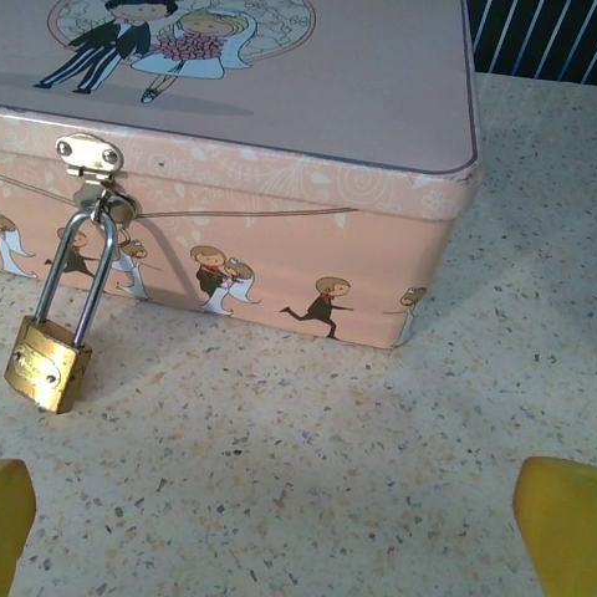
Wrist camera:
Swiping the padlock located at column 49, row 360 away from the gripper: right or left, from the camera's view?
left
I want to add a text label beside the padlock on its side away from the gripper. Should it go to the left or right of the padlock?
left
To tow the cartoon couple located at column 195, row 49 over to the lid, which way should the robot drag it, left or right?
right
Once the image is turned upside down by a half-turn rotation, is the lid on the right or left of the cartoon couple?
left
If this image loads line by line from the top down, which of the cartoon couple or the padlock appears on screen first?
the cartoon couple
